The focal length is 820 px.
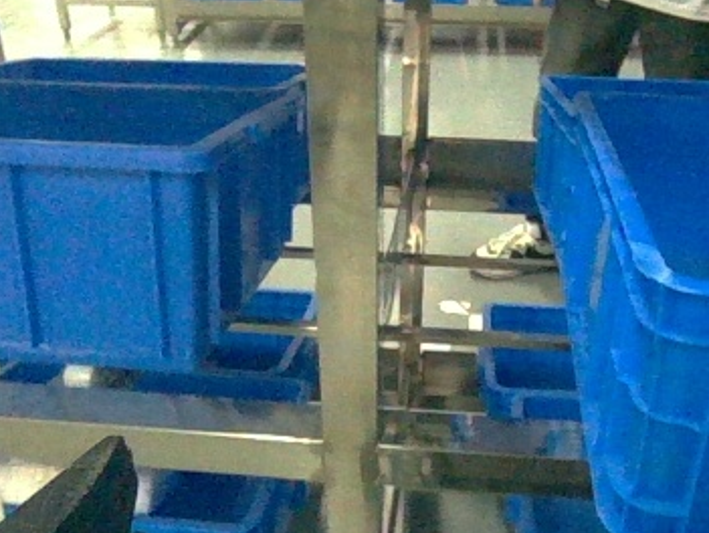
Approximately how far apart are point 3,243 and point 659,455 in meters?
0.464

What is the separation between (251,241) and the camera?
731 mm

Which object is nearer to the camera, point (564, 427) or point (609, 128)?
point (564, 427)

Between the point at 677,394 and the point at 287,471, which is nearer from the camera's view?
the point at 677,394

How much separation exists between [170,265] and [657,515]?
362mm

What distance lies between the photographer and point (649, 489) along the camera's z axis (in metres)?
0.426

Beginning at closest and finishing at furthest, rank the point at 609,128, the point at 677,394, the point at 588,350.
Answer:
1. the point at 677,394
2. the point at 588,350
3. the point at 609,128

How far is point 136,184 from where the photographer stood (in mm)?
569

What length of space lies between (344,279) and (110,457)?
0.395 meters

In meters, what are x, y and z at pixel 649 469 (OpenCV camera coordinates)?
(0.155, 0.107, 0.422)

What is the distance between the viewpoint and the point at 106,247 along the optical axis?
1.939 ft

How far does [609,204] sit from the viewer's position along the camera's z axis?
1.609 feet

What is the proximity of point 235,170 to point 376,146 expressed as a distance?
0.226 metres

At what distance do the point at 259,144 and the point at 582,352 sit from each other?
12.90 inches

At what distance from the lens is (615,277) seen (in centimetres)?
46.4

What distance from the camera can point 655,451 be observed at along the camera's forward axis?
416mm

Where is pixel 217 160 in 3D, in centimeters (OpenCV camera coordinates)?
(-9.5, -7.4, 57.9)

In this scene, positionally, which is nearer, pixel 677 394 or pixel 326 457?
pixel 677 394

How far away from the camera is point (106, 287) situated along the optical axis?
60.4 centimetres

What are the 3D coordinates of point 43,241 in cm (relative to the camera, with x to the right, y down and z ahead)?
(-22.2, -1.8, 59.8)

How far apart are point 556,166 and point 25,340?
53.4cm

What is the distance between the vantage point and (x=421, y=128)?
1.213 metres

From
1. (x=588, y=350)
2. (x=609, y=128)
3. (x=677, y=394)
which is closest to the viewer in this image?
(x=677, y=394)
